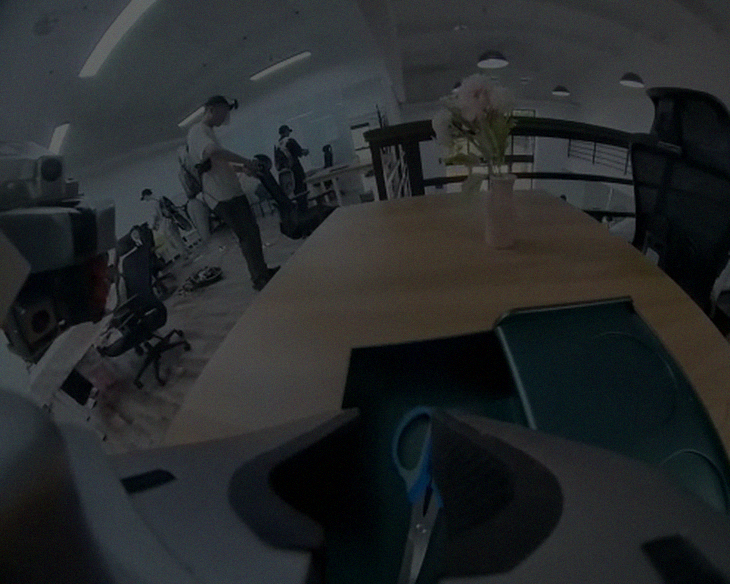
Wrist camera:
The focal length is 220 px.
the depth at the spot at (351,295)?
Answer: 35.1 centimeters
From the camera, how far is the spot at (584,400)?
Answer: 8.8 centimeters
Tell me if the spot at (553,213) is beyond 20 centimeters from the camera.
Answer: yes
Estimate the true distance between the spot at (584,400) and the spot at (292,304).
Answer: 38.6 centimeters
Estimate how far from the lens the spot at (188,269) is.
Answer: 362.2 centimeters
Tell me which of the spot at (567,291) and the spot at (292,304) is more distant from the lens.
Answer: the spot at (292,304)
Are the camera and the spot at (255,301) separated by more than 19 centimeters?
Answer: yes
